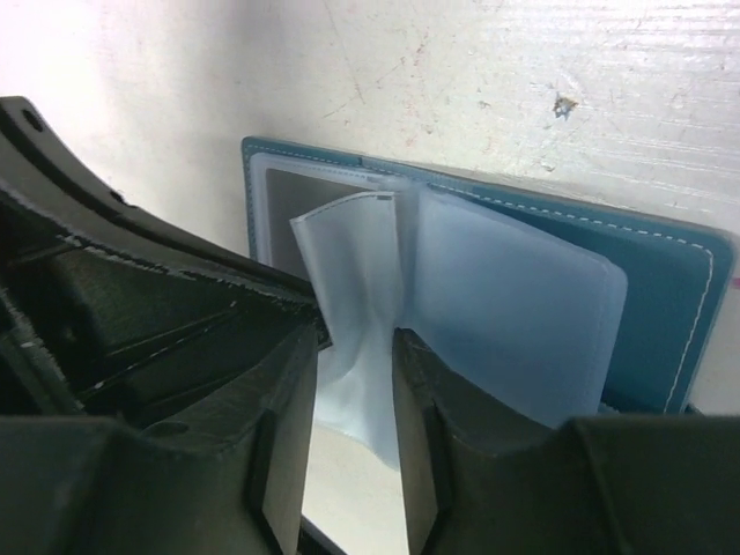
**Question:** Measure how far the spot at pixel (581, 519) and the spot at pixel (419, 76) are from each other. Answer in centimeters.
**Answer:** They're about 12.4cm apart.

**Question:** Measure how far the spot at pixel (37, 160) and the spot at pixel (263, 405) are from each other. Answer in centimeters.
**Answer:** They're about 10.5cm apart.

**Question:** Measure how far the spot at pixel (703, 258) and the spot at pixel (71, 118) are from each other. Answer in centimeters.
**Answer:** They're about 33.1cm apart.

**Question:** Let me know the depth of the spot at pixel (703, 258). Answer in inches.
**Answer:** It's about 4.1in away.

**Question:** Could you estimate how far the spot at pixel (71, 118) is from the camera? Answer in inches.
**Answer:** Close to 11.8in.

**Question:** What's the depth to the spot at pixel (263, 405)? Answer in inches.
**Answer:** I'd say 3.3in.

